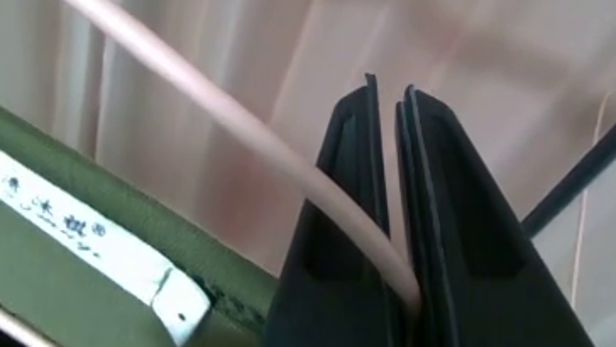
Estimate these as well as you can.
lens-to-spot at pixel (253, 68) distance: 83 cm.
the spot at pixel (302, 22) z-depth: 75 cm.
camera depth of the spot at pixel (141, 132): 100 cm.
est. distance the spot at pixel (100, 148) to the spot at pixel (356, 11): 60 cm.
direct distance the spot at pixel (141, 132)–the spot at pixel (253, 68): 28 cm.
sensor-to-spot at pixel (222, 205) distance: 109 cm.
